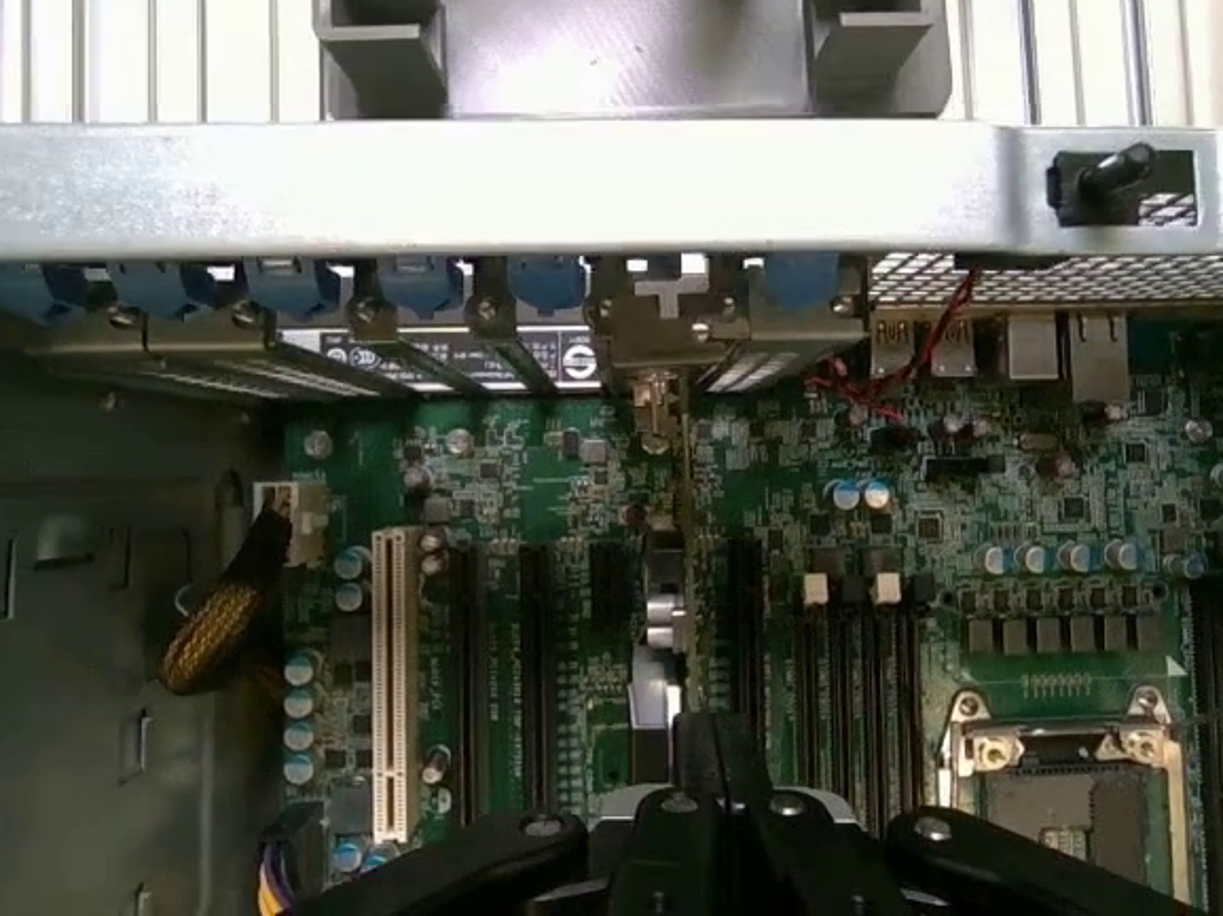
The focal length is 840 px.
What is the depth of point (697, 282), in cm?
14.4
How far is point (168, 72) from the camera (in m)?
0.28
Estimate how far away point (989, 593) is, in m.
0.25
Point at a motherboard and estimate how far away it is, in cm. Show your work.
Position in the image: (936, 587)
Opposite edges: (286, 608), (1194, 608)
Span in the image = 1194 - 286 = 908 px
Physical span ~ 27.7 cm
Depth = focal length * physical span / span in the image = 840 * 27.7 / 908 = 25.6 cm
